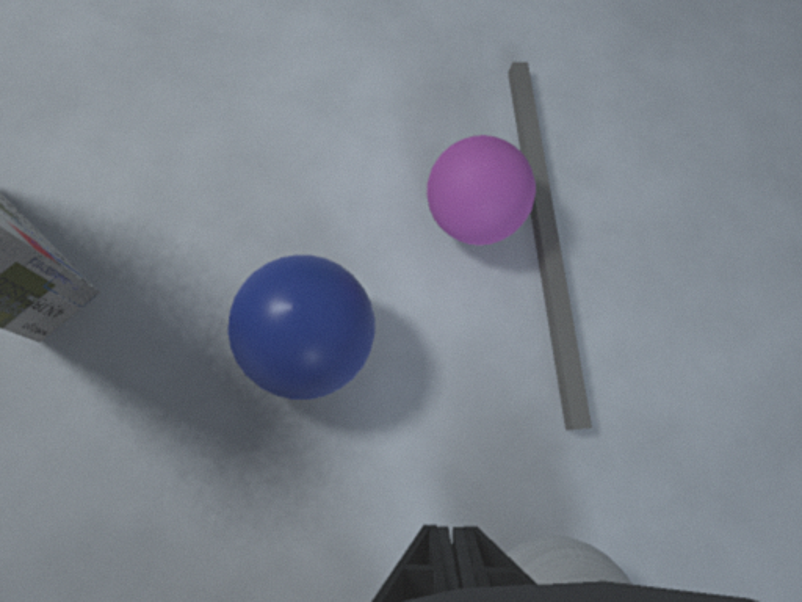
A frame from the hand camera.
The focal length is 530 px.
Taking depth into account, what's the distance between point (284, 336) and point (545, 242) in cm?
16.0 cm
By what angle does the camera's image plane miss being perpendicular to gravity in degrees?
17 degrees
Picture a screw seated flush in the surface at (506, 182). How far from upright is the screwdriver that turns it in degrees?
23 degrees
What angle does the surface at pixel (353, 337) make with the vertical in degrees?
40 degrees
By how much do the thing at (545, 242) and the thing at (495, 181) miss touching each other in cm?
1.3 cm
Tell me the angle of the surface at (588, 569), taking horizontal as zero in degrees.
49 degrees
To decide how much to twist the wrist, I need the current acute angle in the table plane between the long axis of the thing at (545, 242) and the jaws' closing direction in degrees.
84 degrees
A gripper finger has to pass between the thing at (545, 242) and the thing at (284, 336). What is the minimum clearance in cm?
10.0 cm
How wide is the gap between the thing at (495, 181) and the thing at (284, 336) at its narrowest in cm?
5.6 cm
